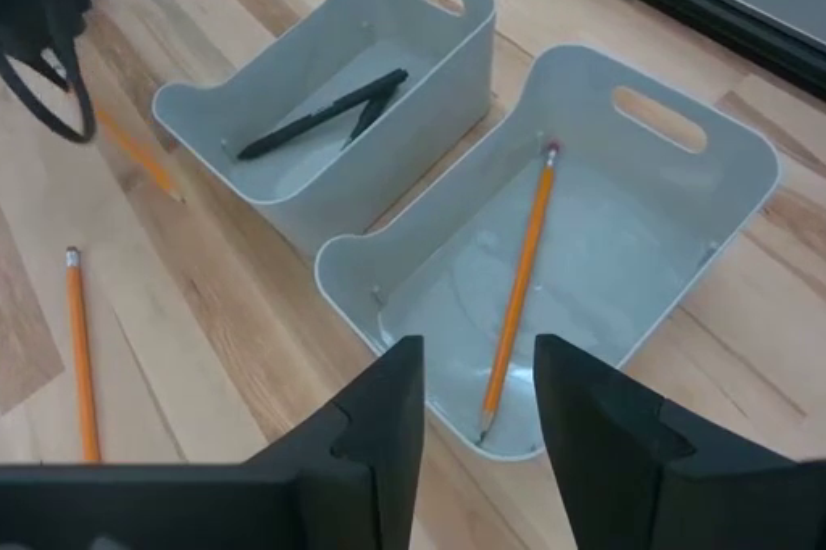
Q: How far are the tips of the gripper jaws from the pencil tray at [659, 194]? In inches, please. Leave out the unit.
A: 9.7
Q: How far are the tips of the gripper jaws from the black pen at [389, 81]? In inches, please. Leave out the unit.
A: 12.6
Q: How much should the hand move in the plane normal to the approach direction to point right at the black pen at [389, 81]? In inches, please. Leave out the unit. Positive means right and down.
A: (-1.6, -1.8)
